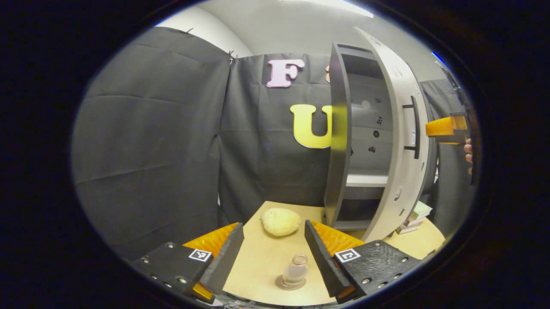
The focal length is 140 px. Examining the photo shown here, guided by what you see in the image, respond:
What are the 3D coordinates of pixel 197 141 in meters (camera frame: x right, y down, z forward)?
(-0.495, -0.108, 0.780)

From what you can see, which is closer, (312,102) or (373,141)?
(373,141)

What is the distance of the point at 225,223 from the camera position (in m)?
1.01

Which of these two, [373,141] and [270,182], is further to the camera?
[270,182]

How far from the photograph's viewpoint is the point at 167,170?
60.4cm

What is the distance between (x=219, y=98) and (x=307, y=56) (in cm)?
88.5

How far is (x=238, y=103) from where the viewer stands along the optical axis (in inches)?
37.19

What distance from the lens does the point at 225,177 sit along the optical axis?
0.97 m

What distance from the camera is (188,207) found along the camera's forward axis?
0.70 m

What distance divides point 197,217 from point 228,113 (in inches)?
35.17

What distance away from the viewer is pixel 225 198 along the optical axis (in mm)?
999

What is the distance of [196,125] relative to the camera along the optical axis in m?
0.77

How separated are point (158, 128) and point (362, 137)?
1.13 m

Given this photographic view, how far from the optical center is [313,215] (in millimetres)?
745

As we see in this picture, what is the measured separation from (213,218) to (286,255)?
2.198 ft

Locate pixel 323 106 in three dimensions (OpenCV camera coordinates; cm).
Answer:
(34.1, -39.4, 85.3)

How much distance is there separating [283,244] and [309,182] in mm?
492

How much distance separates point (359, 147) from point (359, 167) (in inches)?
4.76

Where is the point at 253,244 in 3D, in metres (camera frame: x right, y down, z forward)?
(-0.096, 0.452, 0.491)

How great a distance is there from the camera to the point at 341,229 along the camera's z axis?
417 millimetres
